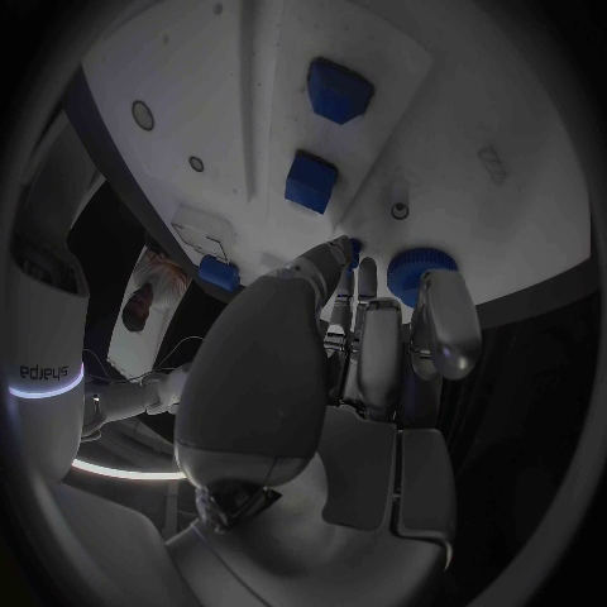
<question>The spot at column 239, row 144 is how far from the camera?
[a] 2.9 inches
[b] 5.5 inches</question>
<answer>[a]</answer>
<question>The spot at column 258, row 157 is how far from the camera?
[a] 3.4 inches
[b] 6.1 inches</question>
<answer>[a]</answer>
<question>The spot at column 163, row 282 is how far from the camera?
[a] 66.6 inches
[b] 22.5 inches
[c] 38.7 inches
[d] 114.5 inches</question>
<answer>[c]</answer>
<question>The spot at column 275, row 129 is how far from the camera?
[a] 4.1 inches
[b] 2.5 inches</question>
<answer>[b]</answer>
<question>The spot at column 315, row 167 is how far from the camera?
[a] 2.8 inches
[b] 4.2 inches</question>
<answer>[a]</answer>
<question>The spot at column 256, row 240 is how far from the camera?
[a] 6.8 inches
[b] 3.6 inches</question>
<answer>[a]</answer>
